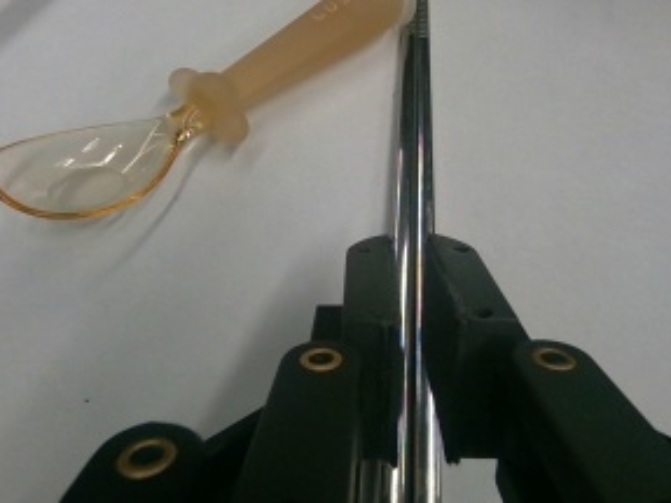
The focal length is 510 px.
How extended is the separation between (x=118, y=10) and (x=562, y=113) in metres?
0.143

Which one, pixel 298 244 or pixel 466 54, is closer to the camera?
pixel 298 244

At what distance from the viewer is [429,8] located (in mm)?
175

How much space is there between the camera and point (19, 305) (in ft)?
0.378

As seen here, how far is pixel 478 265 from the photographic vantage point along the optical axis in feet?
0.298

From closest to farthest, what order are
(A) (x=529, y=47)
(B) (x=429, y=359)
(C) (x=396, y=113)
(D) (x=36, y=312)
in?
(B) (x=429, y=359), (D) (x=36, y=312), (C) (x=396, y=113), (A) (x=529, y=47)

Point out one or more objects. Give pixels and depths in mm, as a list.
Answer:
- translucent orange spoon [218,94]: 132 mm

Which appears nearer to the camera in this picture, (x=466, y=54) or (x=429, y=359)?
(x=429, y=359)

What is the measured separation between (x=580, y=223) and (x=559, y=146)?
1.08 inches

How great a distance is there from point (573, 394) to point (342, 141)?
101 millimetres

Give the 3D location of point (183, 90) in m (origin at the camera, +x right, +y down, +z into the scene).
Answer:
(-0.039, -0.042, 0.133)

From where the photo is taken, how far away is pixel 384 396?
0.080 m

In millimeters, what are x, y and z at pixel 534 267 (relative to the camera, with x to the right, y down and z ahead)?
(53, 4, 134)

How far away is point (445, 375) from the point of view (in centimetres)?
8.1

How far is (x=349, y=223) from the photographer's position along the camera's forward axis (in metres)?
0.134

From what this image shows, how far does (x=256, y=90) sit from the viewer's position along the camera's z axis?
0.136 meters

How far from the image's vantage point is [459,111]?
155 mm

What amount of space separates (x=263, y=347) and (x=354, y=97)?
8.0 cm
